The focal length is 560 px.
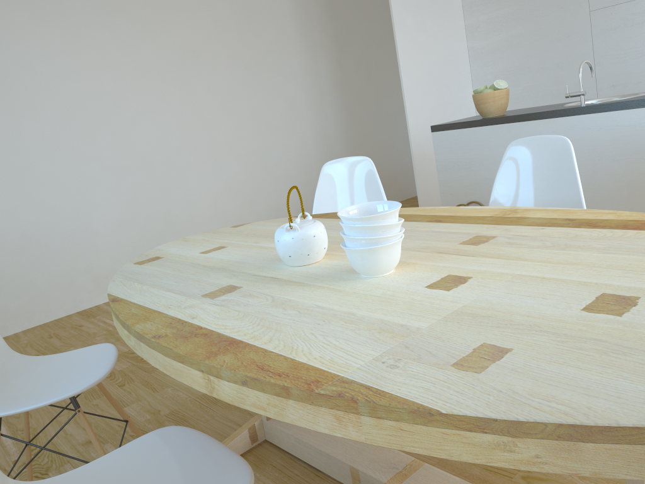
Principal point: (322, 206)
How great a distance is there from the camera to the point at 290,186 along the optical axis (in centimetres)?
548

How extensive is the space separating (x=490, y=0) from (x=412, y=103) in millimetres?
1187

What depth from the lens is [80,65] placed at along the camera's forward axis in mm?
4186

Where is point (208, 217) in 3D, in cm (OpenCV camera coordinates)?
(-100, 9, 489)

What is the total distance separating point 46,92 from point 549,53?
3900mm

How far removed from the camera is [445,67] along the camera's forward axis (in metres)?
4.87

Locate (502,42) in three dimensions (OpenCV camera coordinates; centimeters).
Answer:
(156, -142, 481)

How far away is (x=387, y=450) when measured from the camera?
5.53ft

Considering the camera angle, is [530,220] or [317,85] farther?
[317,85]

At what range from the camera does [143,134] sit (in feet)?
14.8

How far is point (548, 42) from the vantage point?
452 centimetres

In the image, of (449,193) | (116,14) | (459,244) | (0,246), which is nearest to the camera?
(459,244)

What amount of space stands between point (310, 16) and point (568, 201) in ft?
13.7

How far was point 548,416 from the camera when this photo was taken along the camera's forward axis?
65cm

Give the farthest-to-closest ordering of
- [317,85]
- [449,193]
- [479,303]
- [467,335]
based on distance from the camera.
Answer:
[317,85] > [449,193] > [479,303] > [467,335]

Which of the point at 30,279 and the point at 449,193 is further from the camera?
the point at 30,279

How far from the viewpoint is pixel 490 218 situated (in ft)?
5.50

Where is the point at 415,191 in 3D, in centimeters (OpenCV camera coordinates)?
(112, -18, 670)

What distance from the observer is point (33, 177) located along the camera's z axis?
13.1 ft

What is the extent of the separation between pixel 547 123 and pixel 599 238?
65.9 inches

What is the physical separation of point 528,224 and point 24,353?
10.5 ft

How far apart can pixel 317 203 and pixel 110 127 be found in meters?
2.36

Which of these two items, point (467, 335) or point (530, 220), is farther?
point (530, 220)
